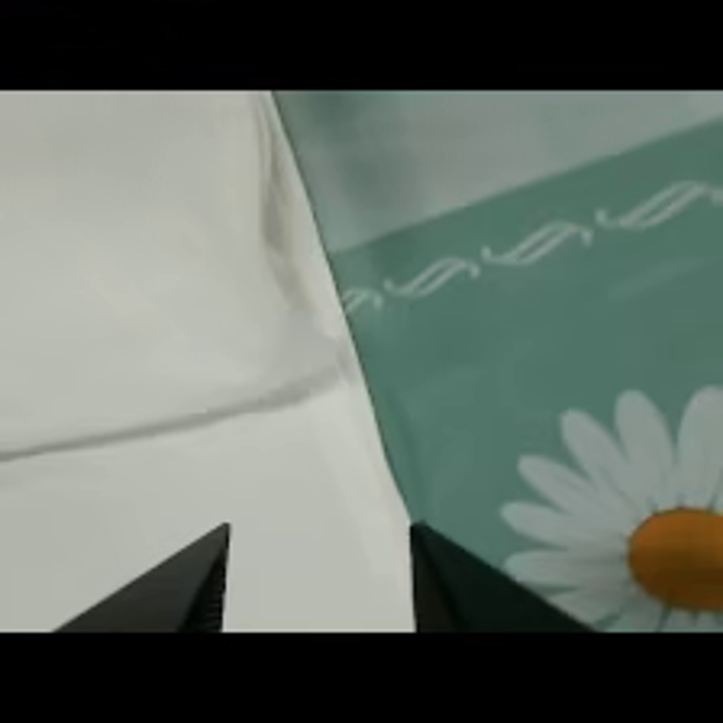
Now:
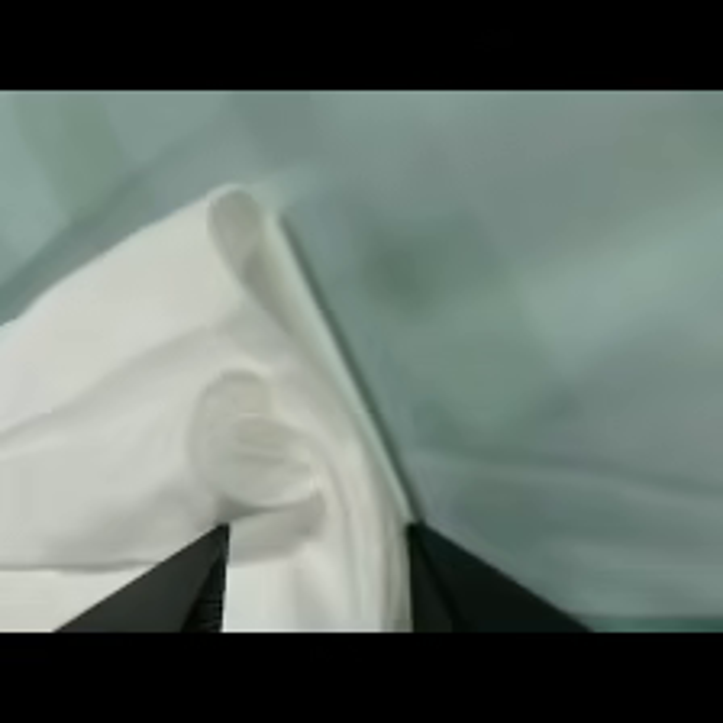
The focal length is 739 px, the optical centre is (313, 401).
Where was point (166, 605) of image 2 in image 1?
on the gripper
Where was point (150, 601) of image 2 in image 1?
on the gripper
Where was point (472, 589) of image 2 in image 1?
on the gripper
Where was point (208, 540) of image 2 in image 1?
on the gripper
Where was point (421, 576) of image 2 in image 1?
on the gripper
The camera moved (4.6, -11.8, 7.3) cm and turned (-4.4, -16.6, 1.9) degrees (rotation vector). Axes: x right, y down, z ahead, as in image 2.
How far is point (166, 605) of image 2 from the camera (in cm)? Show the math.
In image 1: it moves with the camera, so can't triangulate
Depth by eye ≈ 14.1 cm
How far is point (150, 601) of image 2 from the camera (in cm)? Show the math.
In image 1: it moves with the camera, so can't triangulate
Depth by eye ≈ 14.2 cm
